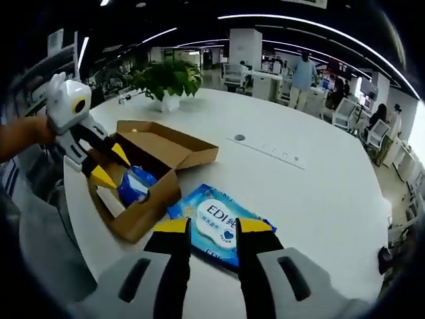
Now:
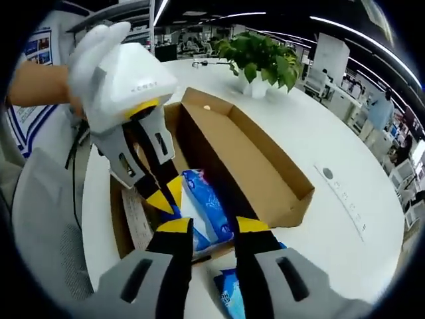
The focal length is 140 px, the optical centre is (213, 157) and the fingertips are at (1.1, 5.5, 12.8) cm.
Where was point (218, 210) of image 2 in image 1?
[153, 180]
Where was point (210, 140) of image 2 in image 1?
[138, 145]
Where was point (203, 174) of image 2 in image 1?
[141, 167]
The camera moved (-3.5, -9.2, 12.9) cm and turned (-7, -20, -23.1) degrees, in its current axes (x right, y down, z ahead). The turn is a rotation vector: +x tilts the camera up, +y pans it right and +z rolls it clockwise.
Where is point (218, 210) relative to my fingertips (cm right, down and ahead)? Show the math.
In image 1: (153, 180)
Lens distortion: small
Corrected for the turn = (153, 180) rotated by (7, 20, 23.1) degrees = (204, 148)
Disparity in y = 148 - 210 = -62 px
Pixels from centre = 148 - 157 = -9 px
Depth = (focal length × move down - pixels from centre × move ahead) / disparity = (140 × (-9.2) - (-9) × 12.9) / (-62) = (-1288 - (-116.1)) / (-62) = -1171.9 / (-62) = 18.9 cm
Right of the camera ≈ 0.7 cm
Down from the camera ≈ 7.7 cm
Offset = (right, down, depth) - fingertips = (0.7, 7.7, 18.9) - (1.1, 5.5, 12.8) = (-0.4, 2.2, 6.1) cm
Between the fingers? no
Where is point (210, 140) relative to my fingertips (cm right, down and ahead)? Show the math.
In image 1: (138, 145)
Lens distortion: too large to triangulate
Depth by eye ≈ 21.3 cm
Right of the camera = (x - centre x) × depth / focal length = (210 - 213) × 21.3 / 140 = -0.5 cm
Down from the camera = (y - centre y) × depth / focal length = (140 - 157) × 21.3 / 140 = -2.6 cm
Offset = (right, down, depth) - fingertips = (-0.5, -2.6, 21.3) - (1.1, 5.5, 12.8) = (-1.6, -8.1, 8.5) cm
Between the fingers? no
